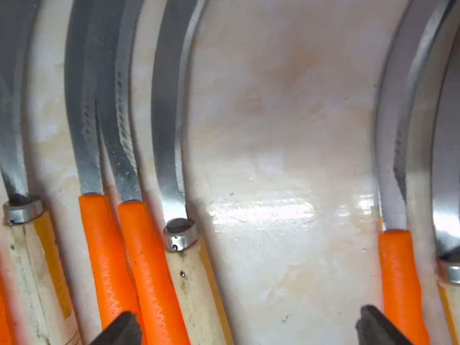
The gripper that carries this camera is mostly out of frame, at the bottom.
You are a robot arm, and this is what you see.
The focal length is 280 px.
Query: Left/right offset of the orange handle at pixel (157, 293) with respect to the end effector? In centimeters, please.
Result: 5.3 left
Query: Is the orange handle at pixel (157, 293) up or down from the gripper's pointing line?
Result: down
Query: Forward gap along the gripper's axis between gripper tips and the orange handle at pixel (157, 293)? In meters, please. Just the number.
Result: 0.050
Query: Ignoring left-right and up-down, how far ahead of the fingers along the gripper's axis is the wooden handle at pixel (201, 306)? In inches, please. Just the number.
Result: 1.6
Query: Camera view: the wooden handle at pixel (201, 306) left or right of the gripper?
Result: left
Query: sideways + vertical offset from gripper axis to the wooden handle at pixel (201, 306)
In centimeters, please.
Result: 2.6 left / 4.0 down
